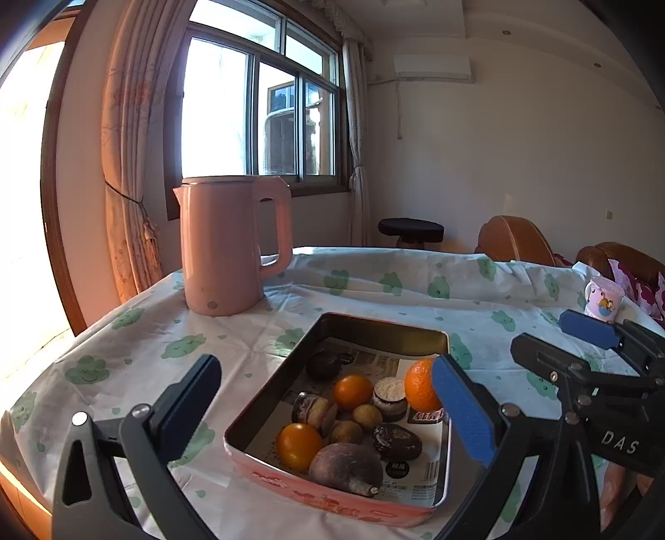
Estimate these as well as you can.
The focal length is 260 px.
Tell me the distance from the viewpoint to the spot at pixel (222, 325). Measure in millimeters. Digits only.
346
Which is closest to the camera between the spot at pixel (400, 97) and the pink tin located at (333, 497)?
pink tin located at (333, 497)
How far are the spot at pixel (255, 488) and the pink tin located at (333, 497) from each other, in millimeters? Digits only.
70
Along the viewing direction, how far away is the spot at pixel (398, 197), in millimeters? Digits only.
2424
